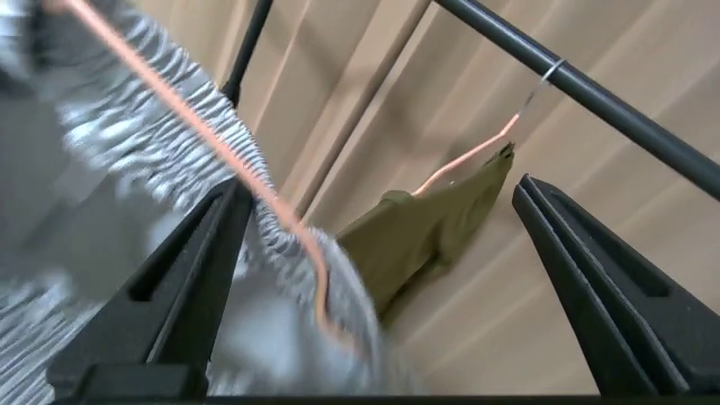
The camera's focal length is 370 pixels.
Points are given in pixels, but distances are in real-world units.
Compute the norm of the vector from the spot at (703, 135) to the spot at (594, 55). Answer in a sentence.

The direct distance between the spot at (703, 135) and the spot at (594, 55) works out to 16.8 centimeters.

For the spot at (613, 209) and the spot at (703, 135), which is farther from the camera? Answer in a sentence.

Comparing the spot at (703, 135) and the spot at (613, 209), the more distant object is the spot at (613, 209).

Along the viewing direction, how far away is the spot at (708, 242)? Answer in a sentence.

Along the camera's viewing axis, the spot at (708, 242) is 50.1 centimeters out.

